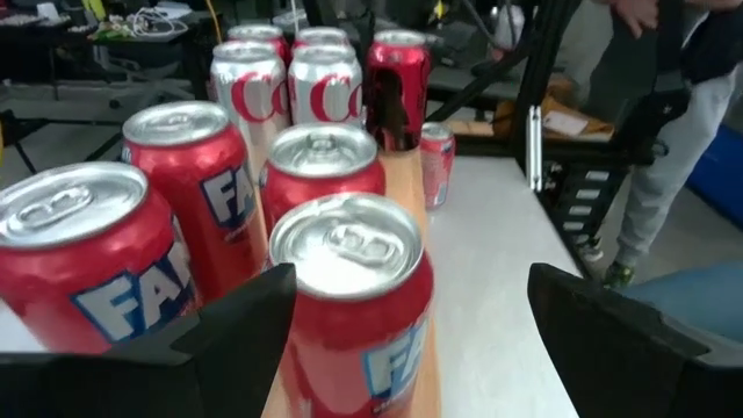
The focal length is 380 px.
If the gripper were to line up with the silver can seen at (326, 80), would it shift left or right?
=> left
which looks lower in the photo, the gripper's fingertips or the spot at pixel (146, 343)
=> the spot at pixel (146, 343)
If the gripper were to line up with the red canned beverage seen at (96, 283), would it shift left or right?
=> left
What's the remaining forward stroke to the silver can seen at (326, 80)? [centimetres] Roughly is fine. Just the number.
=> 23
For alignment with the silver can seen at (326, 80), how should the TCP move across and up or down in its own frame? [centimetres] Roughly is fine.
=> 5 to the left, 5 up
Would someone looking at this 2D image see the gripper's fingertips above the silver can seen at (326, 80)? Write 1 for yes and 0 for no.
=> 0
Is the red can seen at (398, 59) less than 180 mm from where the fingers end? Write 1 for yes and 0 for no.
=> 0
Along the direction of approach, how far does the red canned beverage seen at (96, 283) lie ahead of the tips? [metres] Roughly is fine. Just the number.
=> 0.02
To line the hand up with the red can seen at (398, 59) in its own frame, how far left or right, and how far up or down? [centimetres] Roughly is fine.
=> 1 to the right, 7 up
